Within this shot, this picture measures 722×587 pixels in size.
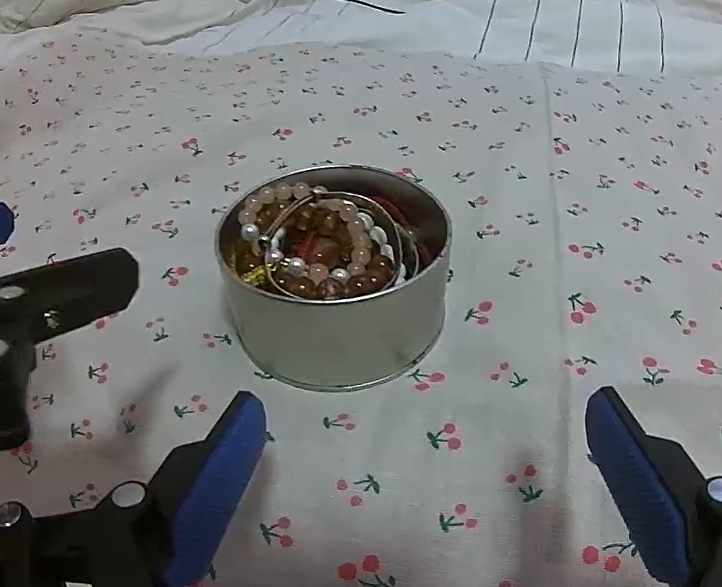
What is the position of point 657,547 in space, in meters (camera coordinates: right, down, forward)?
(0.052, 0.048, 0.065)

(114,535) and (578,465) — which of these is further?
(578,465)

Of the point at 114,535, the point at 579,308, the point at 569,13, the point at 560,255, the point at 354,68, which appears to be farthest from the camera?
the point at 569,13

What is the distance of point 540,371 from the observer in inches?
6.77

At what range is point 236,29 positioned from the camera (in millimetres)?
591

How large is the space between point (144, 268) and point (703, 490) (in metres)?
0.257

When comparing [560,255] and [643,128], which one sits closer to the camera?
[560,255]

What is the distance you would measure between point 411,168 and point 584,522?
0.235 metres

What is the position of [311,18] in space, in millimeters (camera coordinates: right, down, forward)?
(-80, -381, 581)

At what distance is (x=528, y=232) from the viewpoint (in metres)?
0.236

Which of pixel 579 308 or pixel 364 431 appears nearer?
pixel 364 431

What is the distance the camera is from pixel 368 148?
0.324m

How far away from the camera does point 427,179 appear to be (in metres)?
0.289

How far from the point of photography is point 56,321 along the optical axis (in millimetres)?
99

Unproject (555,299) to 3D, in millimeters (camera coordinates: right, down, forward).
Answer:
(86, 3, 199)

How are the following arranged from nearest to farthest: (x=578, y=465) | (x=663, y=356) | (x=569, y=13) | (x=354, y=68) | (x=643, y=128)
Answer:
1. (x=578, y=465)
2. (x=663, y=356)
3. (x=643, y=128)
4. (x=354, y=68)
5. (x=569, y=13)

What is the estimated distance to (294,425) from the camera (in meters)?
0.173

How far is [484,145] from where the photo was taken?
31.1cm

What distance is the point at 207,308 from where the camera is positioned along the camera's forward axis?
0.720 feet

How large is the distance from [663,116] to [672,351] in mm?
254

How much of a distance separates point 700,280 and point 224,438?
0.220 m

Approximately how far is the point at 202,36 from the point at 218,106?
0.312 metres

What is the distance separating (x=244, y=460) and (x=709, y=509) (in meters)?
0.099
